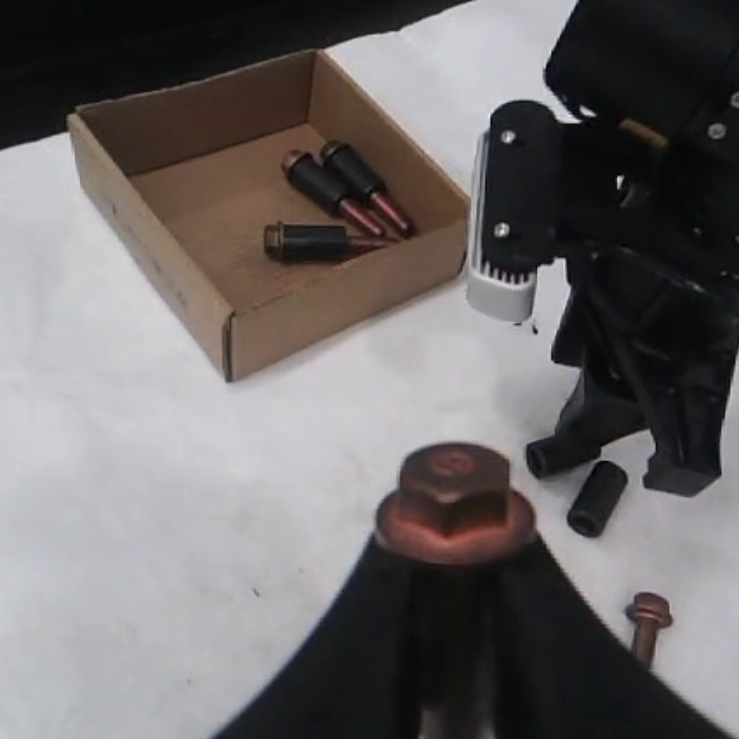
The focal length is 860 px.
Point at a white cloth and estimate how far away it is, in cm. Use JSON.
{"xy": [108, 560], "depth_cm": 35.4}
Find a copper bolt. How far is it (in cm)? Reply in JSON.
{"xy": [649, 612], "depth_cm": 37.8}
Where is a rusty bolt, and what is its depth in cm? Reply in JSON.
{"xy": [452, 512], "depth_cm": 10.1}
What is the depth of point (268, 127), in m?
0.530
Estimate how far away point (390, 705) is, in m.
0.077
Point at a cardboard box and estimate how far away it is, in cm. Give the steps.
Location: (178, 164)
Edges: (133, 255), (400, 129)
Span in pixels = √((400 - 133)² + (255 - 129)²) = 295 px
Physical span ≈ 16.0 cm
Depth = focal length · physical span / span in pixels = 860 · 16.0 / 295 = 46.6 cm
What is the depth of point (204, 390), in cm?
41.2
